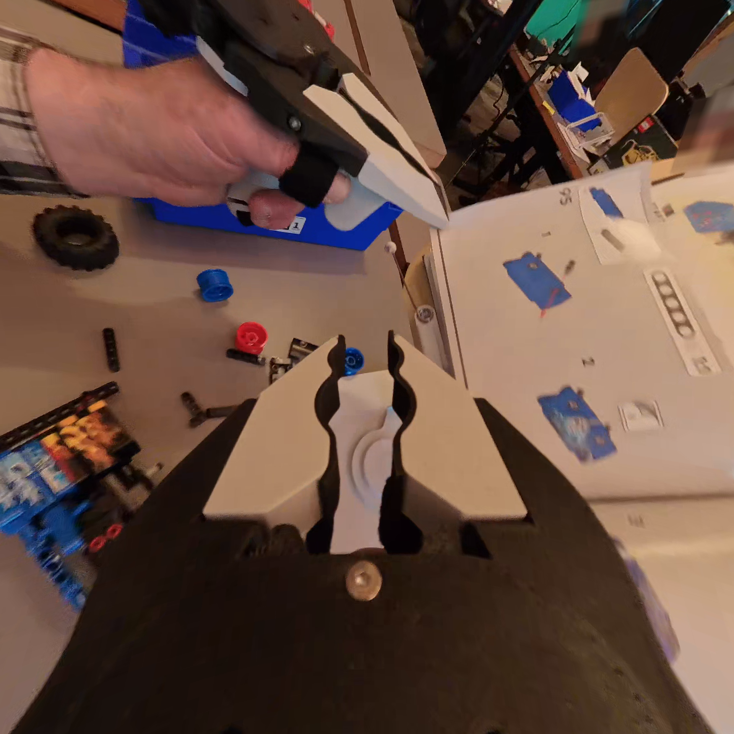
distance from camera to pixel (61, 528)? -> 16.4 cm.
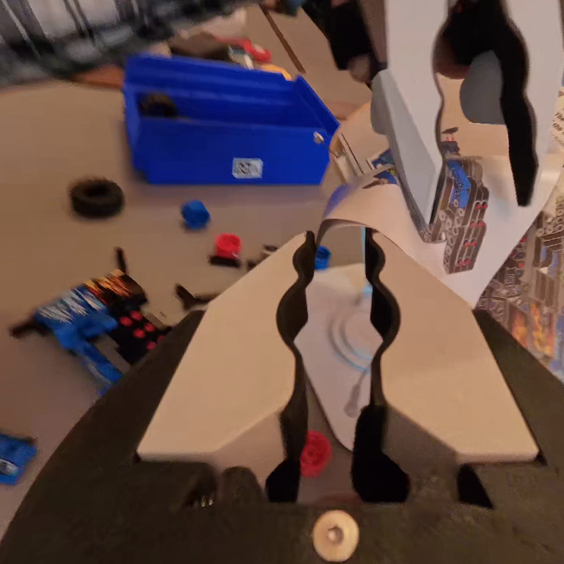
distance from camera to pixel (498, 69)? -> 16.2 cm.
